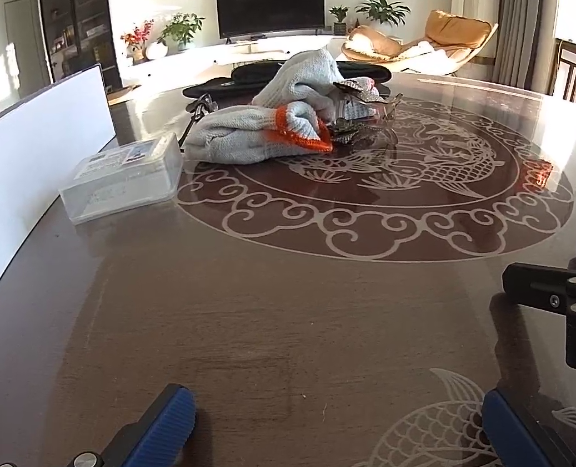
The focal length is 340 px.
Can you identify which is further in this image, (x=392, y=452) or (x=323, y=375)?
(x=323, y=375)

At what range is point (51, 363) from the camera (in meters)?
0.132

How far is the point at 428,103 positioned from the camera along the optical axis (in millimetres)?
390

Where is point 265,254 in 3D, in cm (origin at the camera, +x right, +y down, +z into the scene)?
(-1.2, 1.1, 17.6)

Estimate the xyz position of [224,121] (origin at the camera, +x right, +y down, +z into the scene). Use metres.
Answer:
(-0.047, -0.082, 0.238)

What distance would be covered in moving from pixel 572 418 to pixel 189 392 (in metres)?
0.147

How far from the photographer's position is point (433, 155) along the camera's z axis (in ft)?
0.854

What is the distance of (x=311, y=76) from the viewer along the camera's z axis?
0.232m

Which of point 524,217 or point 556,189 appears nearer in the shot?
point 524,217

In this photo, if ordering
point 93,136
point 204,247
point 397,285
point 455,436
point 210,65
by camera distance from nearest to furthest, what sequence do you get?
point 455,436 → point 397,285 → point 204,247 → point 93,136 → point 210,65

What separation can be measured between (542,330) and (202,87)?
0.493 meters

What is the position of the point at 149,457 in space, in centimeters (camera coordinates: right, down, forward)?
(-4.0, 5.8, 7.3)

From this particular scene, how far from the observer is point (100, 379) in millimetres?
123

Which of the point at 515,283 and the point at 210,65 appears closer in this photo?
the point at 515,283

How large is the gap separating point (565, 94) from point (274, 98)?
248.1 centimetres

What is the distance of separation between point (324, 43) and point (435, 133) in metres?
2.644

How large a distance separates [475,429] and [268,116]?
8.86 inches

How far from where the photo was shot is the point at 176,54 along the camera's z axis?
256.3cm

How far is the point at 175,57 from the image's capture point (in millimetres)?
2568

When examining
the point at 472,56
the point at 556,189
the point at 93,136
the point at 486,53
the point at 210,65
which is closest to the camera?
the point at 556,189

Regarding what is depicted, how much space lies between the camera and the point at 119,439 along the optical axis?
73mm

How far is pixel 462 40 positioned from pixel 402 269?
87.04 inches

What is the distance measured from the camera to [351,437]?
97mm
